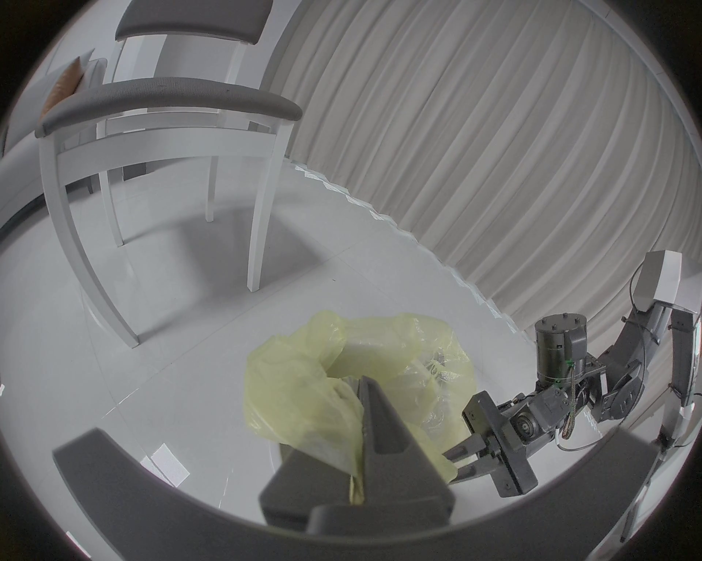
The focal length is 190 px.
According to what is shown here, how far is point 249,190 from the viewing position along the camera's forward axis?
33.85 inches

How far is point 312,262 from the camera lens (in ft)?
2.242

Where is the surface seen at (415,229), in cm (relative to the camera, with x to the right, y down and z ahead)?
(45.1, -36.8, 127.2)

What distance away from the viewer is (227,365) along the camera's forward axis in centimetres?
33.9

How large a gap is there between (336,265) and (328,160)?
109.9cm

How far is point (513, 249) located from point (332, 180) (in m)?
1.375

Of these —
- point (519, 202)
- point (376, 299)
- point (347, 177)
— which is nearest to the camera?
point (376, 299)

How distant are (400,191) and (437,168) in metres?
0.290

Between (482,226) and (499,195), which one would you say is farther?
(482,226)

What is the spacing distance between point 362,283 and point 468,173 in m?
0.942

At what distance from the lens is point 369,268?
818 millimetres

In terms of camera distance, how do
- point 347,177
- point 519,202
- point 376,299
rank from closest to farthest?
point 376,299, point 519,202, point 347,177

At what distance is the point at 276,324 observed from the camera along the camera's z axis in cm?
46.1

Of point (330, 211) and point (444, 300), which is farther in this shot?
point (330, 211)

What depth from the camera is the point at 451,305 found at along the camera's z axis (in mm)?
911

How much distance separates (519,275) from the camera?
3.289 ft

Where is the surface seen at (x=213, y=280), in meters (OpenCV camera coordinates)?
(-0.382, -0.002, 0.453)

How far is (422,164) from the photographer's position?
106.5 centimetres

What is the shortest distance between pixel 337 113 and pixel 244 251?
4.245 ft

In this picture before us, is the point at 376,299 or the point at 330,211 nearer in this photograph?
the point at 376,299

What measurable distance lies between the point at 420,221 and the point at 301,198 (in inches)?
31.43

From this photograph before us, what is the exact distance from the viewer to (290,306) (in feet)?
1.689

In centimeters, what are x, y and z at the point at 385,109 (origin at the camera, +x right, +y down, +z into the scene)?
(23.1, -117.4, 100.0)
